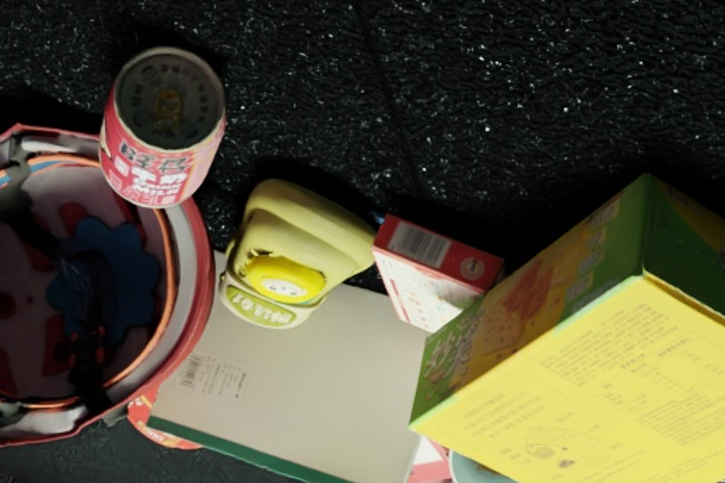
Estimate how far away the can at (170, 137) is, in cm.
72.4
